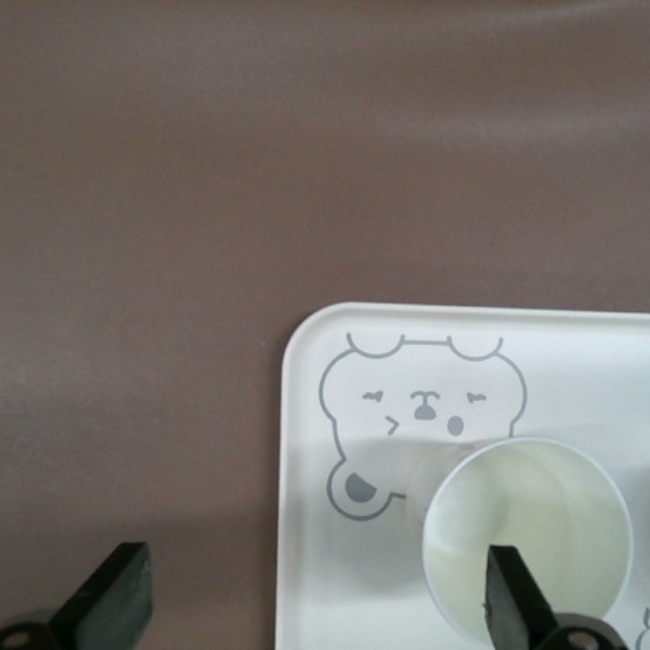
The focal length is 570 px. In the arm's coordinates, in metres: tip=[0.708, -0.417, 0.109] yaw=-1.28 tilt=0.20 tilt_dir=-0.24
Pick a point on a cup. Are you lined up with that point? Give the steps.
Cup: pixel (534, 494)
Spot straight below the gripper: (310, 510)
Offset right in the image: about 0.108 m
Offset up in the image: about 0.004 m
Image right, in the arm's axes = (cos(yaw), sin(yaw)) = (cos(-1.28), sin(-1.28)) = (0.287, -0.958)
Image up, in the arm's axes = (-sin(yaw), cos(yaw)) = (0.958, 0.287)
Move = offset right * image right + offset up * image up = 0.108 * (0.287, -0.958) + 0.004 * (0.958, 0.287) = (0.035, -0.102) m
New position = tip + move = (0.708, -0.417) + (0.035, -0.102) = (0.743, -0.519) m
Distance to move = sqrt(0.035^2 + (-0.102)^2) = 0.108 m
Lined up (within 0.02 m)? 0.108 >= 0.02, so no
